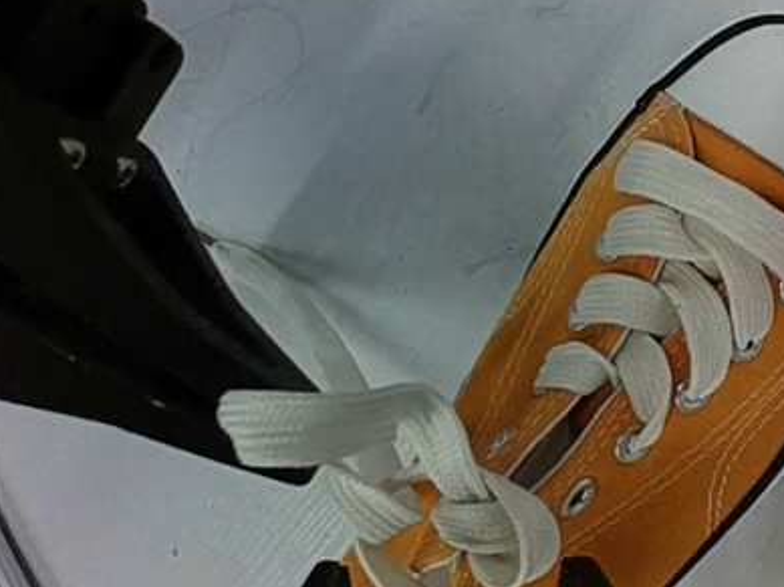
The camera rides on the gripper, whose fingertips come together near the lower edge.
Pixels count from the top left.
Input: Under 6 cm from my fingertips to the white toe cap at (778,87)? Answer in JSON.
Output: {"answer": false}
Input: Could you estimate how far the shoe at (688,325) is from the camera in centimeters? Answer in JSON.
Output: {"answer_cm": 13.4}
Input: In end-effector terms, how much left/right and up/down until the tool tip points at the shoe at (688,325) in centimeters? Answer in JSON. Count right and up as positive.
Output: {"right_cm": 4.4, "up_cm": 1.2}
